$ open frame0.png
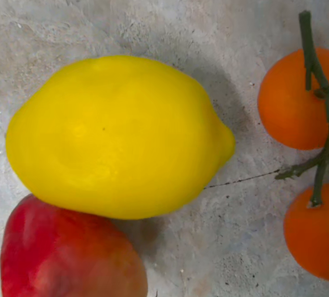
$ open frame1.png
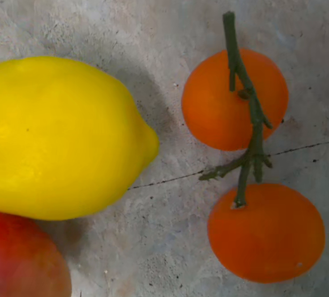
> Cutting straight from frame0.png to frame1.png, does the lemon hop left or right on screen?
left
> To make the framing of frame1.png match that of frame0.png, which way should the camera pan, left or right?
left
